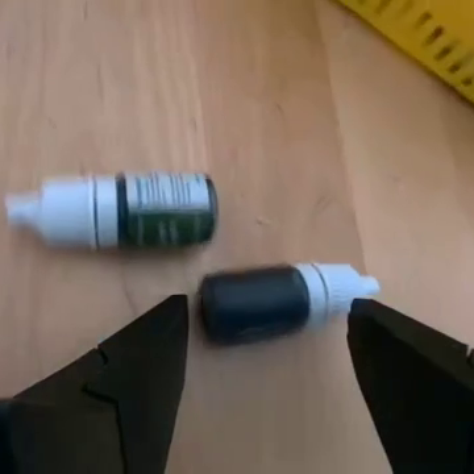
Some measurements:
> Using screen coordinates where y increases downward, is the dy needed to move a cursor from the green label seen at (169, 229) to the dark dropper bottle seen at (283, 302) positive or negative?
Positive
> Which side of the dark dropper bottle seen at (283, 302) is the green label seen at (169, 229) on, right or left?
Left
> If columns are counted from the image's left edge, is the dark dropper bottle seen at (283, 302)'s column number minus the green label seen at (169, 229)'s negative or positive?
Positive
